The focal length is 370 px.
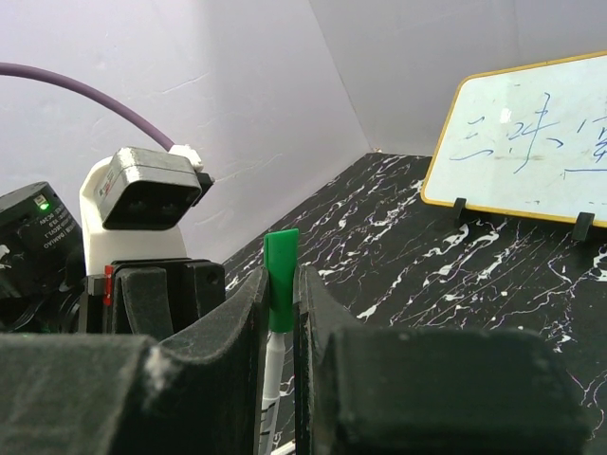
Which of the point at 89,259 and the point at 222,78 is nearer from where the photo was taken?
the point at 89,259

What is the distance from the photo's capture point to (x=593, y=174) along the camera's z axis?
1.307 ft

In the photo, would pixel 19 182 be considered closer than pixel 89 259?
No

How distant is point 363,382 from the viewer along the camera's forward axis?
31mm

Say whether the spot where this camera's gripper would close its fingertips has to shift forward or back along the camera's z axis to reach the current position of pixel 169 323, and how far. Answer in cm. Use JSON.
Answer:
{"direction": "forward", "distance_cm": 3.7}

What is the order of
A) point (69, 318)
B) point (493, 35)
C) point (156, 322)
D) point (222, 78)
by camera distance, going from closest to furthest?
point (156, 322) < point (69, 318) < point (493, 35) < point (222, 78)

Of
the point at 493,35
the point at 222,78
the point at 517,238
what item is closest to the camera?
the point at 517,238

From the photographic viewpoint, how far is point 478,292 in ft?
1.351

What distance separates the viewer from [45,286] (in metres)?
0.222

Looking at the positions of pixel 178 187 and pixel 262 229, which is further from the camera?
pixel 262 229

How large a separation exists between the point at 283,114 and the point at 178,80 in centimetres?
21.9

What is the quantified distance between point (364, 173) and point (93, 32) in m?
0.553

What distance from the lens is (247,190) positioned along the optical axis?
31.19 inches

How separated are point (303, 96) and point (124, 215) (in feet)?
2.259

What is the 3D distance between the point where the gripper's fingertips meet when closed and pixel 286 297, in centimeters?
1.2

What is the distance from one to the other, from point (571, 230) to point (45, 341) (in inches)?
20.10

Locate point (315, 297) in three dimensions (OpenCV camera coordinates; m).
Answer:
(0.003, 0.018, 0.104)

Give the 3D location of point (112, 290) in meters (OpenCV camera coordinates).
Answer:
(-0.094, 0.029, 0.182)

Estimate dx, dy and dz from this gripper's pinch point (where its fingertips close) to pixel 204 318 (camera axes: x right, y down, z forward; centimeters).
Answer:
(-1.6, 0.4, -6.0)

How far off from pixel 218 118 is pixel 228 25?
0.173 meters

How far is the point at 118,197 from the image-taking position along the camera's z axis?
0.176 m

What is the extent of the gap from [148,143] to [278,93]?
0.928 ft

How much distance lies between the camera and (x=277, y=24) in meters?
0.748

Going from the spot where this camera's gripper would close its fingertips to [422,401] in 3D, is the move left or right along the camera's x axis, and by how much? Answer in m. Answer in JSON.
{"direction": "right", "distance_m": 0.018}

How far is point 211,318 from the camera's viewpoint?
3.52 inches

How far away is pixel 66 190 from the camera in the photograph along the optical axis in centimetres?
63.3

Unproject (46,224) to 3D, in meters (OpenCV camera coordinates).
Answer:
(-0.151, -0.004, 0.216)
